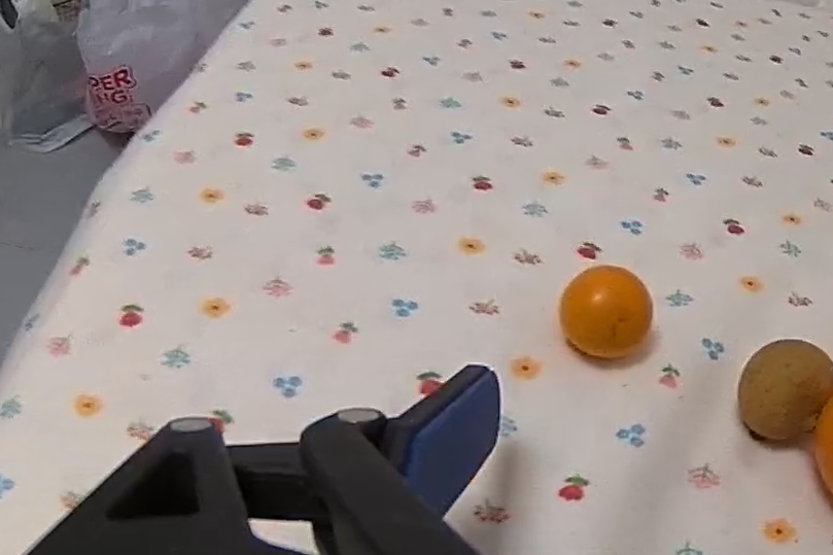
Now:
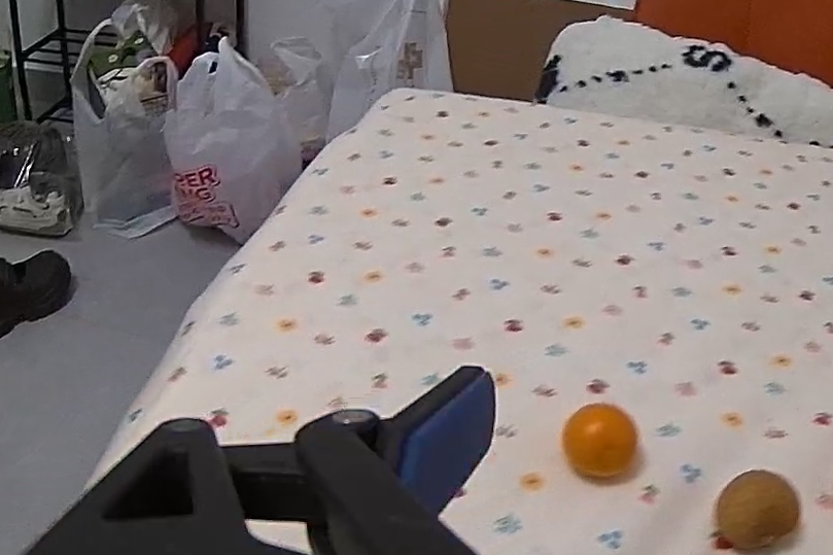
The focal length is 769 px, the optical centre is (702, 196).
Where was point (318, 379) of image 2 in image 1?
[252, 258]
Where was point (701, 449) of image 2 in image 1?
[719, 319]
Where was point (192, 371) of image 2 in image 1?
[98, 259]
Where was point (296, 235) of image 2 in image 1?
[219, 94]
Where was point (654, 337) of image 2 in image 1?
[647, 193]
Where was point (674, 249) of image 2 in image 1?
[656, 99]
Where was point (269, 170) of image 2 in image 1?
[186, 67]
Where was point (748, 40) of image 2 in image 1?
out of view
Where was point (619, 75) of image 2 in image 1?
out of view
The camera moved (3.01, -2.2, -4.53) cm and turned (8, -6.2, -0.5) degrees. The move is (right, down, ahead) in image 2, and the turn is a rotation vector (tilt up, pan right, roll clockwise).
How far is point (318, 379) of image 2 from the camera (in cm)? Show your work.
In image 1: (252, 258)
Lens distortion: too large to triangulate
Depth ≈ 25.4 cm
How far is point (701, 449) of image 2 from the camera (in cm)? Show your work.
In image 1: (719, 319)
Lens distortion: too large to triangulate
Depth ≈ 27.0 cm
